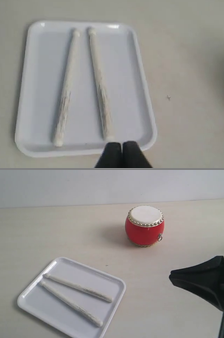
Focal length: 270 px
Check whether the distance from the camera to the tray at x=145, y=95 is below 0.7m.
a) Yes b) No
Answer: a
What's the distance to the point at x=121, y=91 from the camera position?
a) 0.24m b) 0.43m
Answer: b
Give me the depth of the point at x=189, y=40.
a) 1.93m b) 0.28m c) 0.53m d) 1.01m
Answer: c
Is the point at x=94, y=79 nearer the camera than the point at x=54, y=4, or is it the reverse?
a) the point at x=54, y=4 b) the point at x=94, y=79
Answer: b
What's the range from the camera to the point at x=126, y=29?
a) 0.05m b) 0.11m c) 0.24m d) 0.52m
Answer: d
